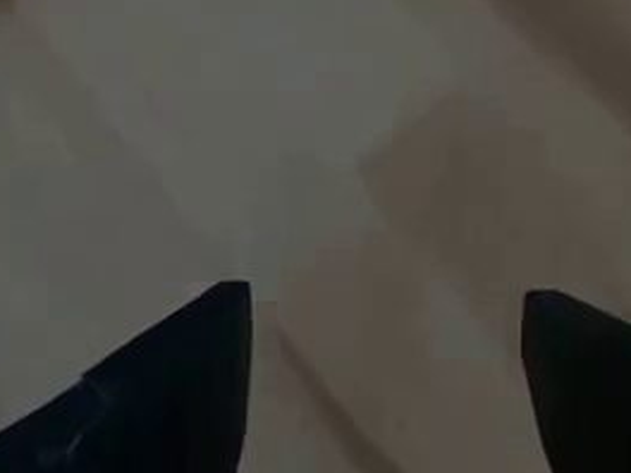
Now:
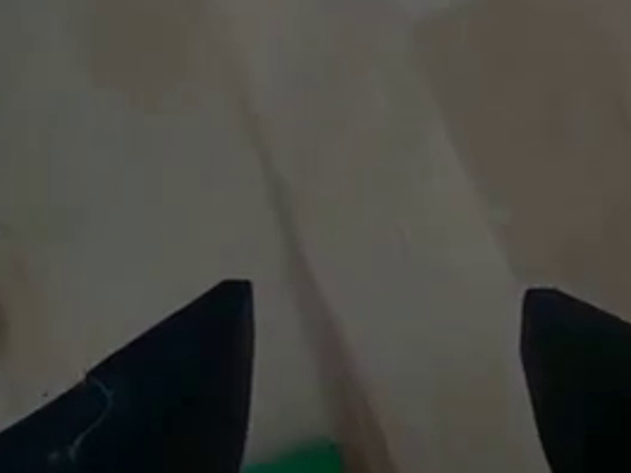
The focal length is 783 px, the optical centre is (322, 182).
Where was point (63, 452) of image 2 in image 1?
on the gripper
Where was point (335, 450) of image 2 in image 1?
out of view
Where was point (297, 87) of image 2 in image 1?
[272, 250]
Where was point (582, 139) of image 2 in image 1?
[529, 231]
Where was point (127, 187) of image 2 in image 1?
hidden
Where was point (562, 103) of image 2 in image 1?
[504, 204]
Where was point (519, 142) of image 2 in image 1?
[480, 247]
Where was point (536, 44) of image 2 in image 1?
[467, 157]
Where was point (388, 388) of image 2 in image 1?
out of view
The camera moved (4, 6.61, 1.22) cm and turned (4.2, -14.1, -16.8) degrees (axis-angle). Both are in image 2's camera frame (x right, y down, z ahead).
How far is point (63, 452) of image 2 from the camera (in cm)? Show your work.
Same point in image 1: it moves with the camera, so can't triangulate
Estimated depth ~ 6.1 cm
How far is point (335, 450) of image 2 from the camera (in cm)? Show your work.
Same point in image 1: out of view, so can't triangulate
Estimated depth ~ 18.7 cm
